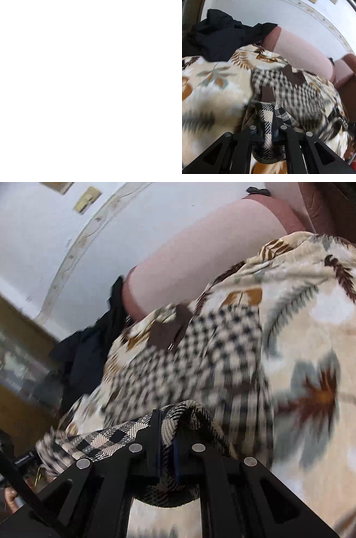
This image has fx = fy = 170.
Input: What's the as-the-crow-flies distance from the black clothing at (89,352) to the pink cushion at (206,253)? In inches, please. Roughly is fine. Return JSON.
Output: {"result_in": 23}
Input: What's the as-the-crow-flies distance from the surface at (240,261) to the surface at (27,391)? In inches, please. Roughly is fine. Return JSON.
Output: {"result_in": 57}
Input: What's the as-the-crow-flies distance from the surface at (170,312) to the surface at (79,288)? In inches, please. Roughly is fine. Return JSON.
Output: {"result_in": 29}
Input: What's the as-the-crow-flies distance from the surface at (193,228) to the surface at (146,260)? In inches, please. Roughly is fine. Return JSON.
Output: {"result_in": 10}
